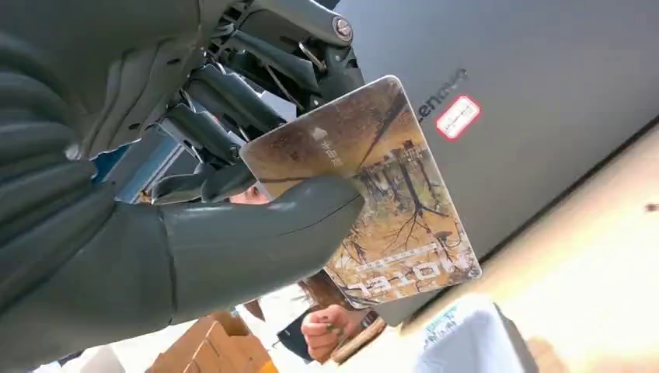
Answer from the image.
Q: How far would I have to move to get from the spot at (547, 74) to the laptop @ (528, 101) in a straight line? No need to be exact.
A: 3 cm
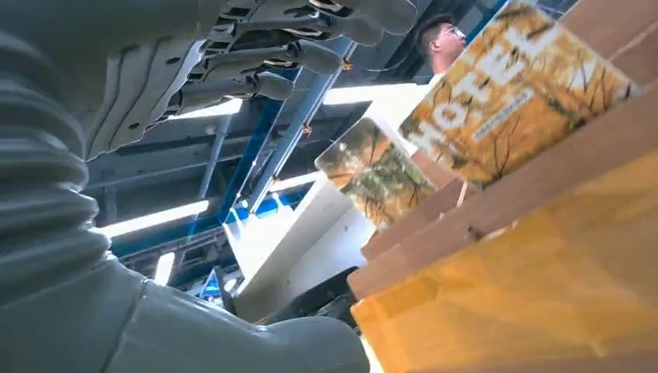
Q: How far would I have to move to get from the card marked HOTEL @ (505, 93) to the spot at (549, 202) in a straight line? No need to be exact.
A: 4 cm
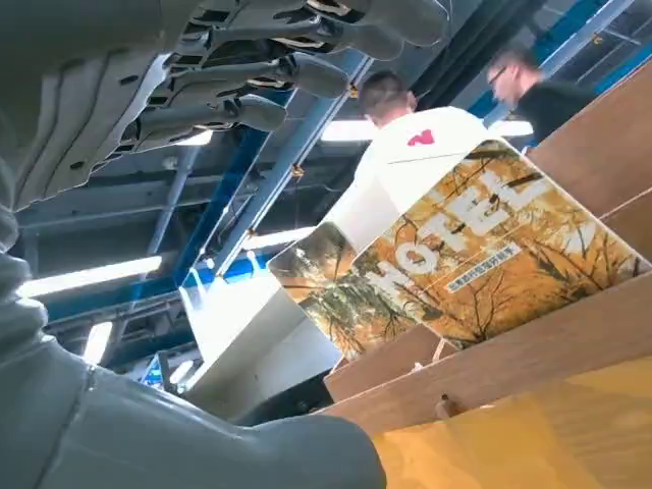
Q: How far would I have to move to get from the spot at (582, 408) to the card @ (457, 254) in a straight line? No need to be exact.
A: 4 cm
